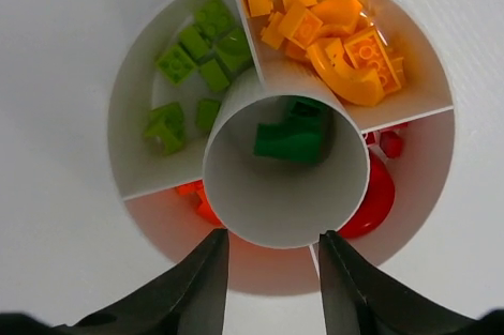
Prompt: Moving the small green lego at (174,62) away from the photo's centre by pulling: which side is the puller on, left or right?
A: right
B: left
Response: B

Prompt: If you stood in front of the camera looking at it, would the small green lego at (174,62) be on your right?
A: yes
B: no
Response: A

